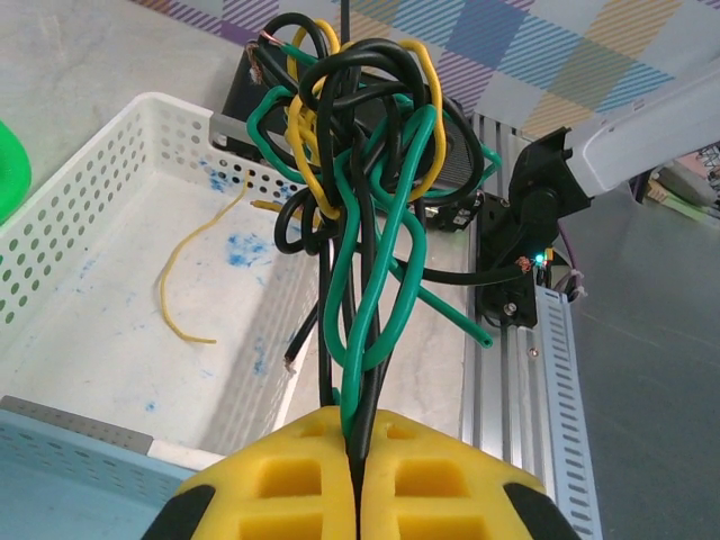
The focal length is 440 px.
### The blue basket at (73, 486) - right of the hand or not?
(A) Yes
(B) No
B

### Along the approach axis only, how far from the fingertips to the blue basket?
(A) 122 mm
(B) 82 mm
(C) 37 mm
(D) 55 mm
A

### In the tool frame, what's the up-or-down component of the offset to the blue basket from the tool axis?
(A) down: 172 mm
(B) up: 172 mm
A

